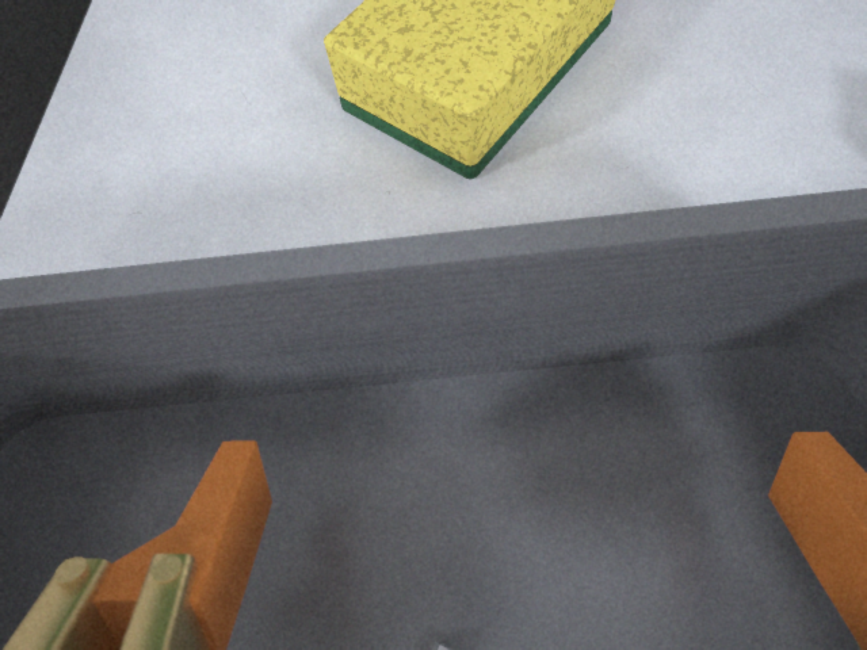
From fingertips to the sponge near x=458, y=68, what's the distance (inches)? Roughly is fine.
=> 5 inches
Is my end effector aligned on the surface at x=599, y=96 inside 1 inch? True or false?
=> False
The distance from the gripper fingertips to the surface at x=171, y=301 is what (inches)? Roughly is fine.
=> 3 inches
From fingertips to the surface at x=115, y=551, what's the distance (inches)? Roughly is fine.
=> 4 inches
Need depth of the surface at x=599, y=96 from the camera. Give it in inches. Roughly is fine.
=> 8 inches
